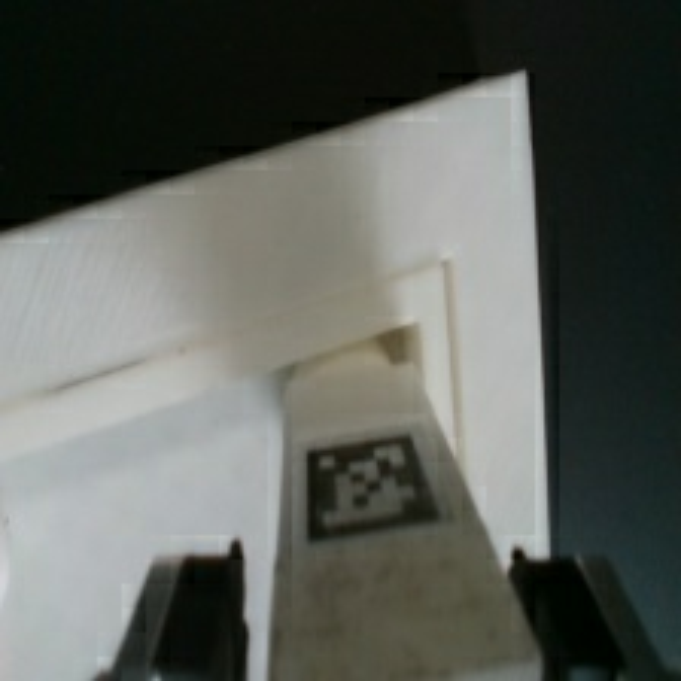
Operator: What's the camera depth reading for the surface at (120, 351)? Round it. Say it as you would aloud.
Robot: Ten centimetres
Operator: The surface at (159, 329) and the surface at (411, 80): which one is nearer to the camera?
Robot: The surface at (159, 329)
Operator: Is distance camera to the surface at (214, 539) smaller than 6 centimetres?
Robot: No
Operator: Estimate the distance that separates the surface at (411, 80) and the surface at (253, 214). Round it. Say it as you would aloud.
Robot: Five centimetres
